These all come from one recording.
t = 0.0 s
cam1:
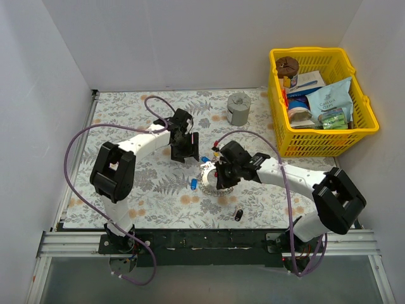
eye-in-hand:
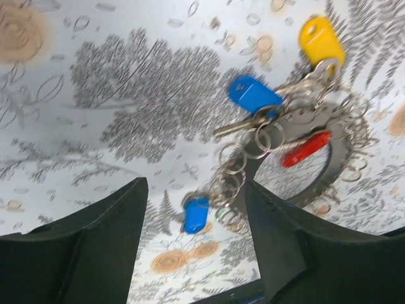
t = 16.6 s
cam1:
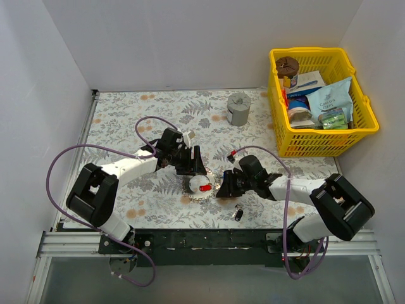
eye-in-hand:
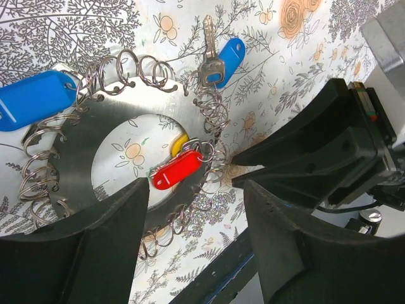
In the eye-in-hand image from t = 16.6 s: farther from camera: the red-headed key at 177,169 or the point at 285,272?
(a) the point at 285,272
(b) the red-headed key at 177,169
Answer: (b) the red-headed key at 177,169
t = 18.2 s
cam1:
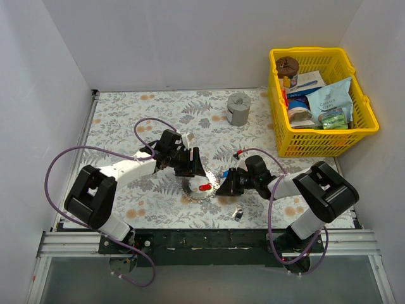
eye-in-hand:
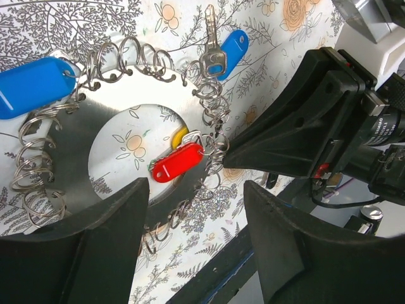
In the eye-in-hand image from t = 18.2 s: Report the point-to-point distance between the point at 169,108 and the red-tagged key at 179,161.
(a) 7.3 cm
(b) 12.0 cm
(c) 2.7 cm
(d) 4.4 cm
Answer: (d) 4.4 cm
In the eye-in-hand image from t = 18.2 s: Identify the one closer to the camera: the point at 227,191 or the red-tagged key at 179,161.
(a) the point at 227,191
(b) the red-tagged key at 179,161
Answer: (b) the red-tagged key at 179,161
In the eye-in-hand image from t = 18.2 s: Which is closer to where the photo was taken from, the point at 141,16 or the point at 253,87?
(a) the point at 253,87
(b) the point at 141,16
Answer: (b) the point at 141,16
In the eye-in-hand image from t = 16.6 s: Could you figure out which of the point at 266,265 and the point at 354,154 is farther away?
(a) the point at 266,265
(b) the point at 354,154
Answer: (b) the point at 354,154
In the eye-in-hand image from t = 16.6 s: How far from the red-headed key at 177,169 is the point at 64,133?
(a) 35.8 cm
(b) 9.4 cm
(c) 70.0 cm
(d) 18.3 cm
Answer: (b) 9.4 cm
